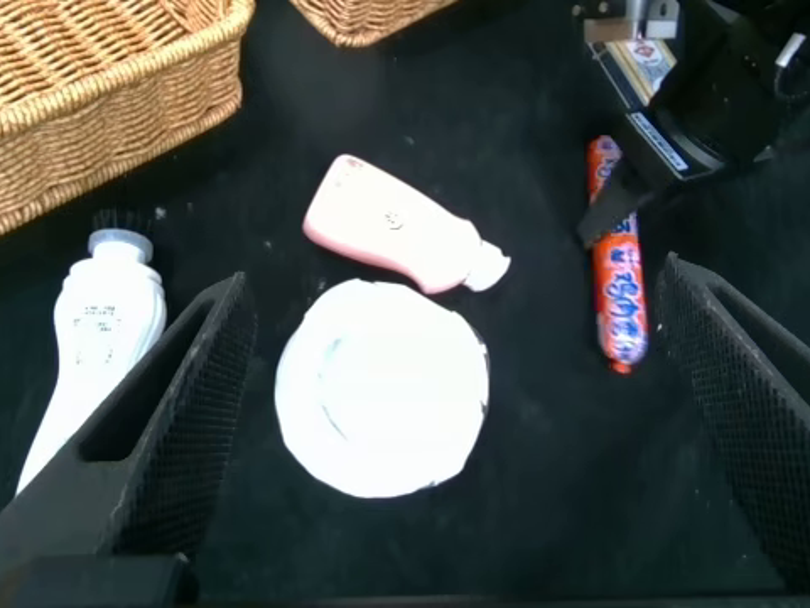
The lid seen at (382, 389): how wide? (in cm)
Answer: about 9.7 centimeters
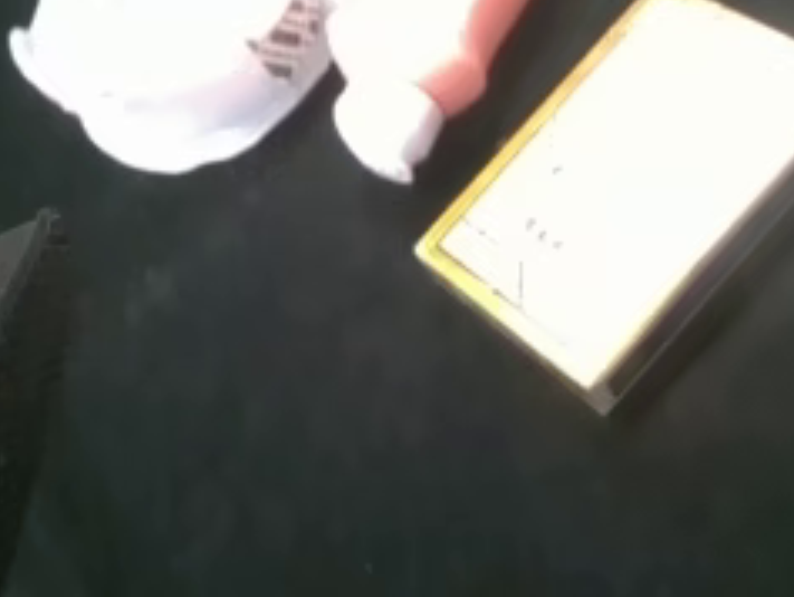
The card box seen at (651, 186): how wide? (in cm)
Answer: about 6.5 centimeters
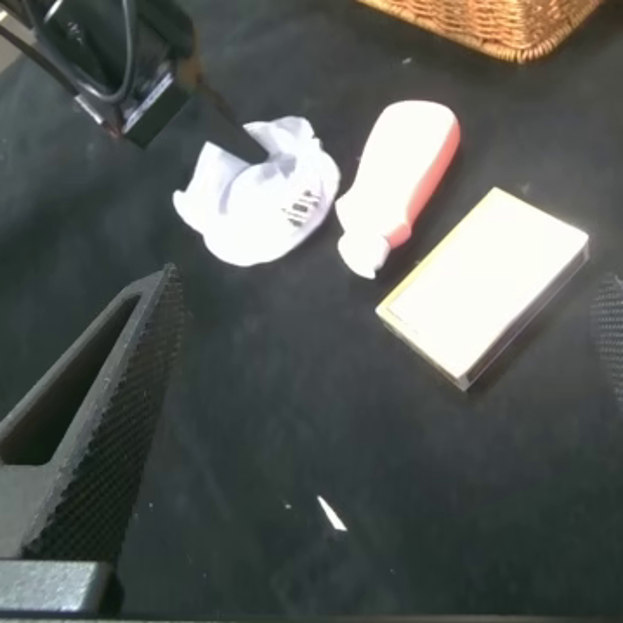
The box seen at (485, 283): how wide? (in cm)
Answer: about 6.4 centimeters
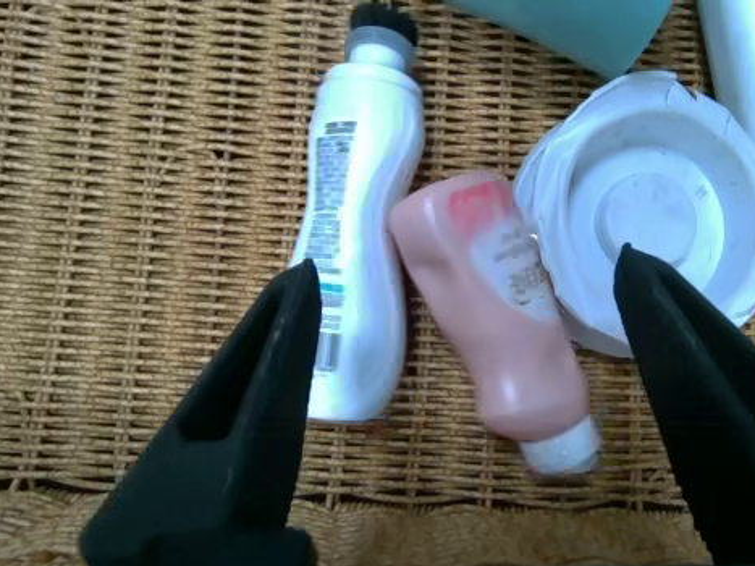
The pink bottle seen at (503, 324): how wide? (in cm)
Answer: about 3.8 centimeters
